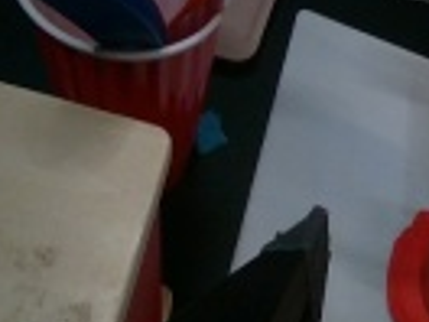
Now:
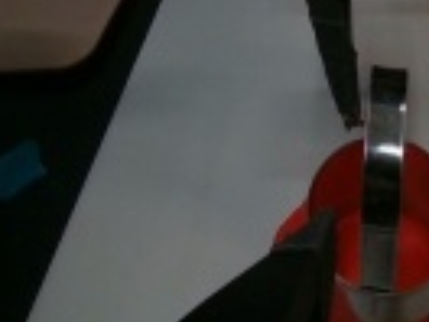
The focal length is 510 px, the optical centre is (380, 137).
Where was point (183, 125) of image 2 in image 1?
[322, 136]
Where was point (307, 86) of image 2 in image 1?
[405, 132]
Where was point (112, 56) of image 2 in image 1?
[263, 58]
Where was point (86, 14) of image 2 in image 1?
[239, 12]
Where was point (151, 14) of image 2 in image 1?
[288, 29]
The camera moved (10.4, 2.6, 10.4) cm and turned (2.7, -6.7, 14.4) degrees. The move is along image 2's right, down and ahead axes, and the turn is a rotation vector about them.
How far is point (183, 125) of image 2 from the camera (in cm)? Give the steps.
In image 1: (322, 136)
Lens distortion: small
Without the rotation = (322, 136) rotated by (-2.7, 6.7, -14.4) degrees = (386, 167)
Parallax in x = 386 - 183 = 203 px
Pixels from centre = 386 - 380 = 6 px
Depth = (focal length · move right - pixels from centre · move ahead) / parallax = (510 · 10.4 - 6 · 10.4) / 203 = (5304 - 62.4) / 203 = 5241.6 / 203 = 25.8 cm
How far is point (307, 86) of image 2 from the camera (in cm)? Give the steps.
In image 1: (405, 132)
Lens distortion: small, but non-square pixels can throw off triangulation
Estimated depth ≈ 27.8 cm
